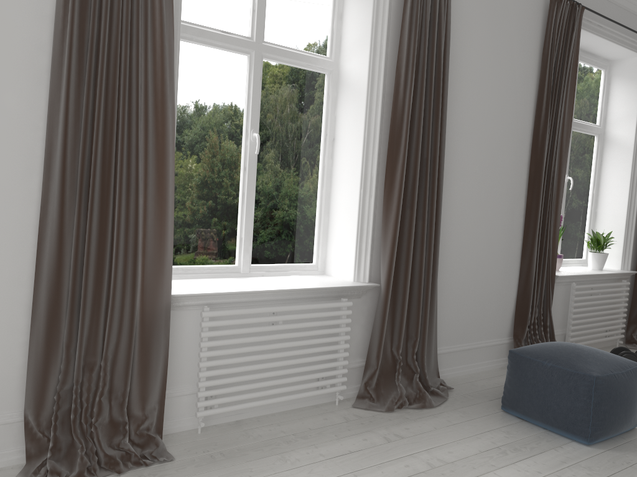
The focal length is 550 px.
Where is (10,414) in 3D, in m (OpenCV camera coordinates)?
(-1.23, 0.71, 2.21)

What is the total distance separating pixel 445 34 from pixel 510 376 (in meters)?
2.02

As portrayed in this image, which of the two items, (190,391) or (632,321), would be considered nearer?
(190,391)

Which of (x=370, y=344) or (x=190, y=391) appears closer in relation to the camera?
(x=190, y=391)

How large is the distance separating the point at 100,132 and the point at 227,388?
51.5 inches

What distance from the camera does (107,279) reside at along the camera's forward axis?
2278 millimetres

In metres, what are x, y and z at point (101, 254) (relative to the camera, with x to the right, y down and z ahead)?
(-0.88, 0.07, 2.23)

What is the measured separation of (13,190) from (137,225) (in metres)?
0.48

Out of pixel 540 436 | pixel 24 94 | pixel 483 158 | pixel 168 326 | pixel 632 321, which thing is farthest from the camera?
pixel 632 321

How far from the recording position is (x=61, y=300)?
2.17 meters

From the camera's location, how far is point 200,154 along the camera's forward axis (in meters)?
2.95

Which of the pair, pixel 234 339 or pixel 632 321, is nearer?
pixel 234 339

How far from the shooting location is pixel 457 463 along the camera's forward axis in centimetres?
249

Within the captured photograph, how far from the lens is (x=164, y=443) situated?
2.50m

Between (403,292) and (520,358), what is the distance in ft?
2.41

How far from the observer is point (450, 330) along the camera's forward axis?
372 centimetres

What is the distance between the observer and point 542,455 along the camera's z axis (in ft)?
8.63

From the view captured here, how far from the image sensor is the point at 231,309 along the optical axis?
2.63 meters

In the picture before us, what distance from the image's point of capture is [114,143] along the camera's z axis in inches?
87.3

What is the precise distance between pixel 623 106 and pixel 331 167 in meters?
3.27

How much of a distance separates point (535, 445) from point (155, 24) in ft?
8.65

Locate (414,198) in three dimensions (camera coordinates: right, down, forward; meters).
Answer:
(0.55, -0.23, 3.17)

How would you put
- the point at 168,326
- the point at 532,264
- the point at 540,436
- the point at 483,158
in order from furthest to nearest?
the point at 532,264
the point at 483,158
the point at 540,436
the point at 168,326
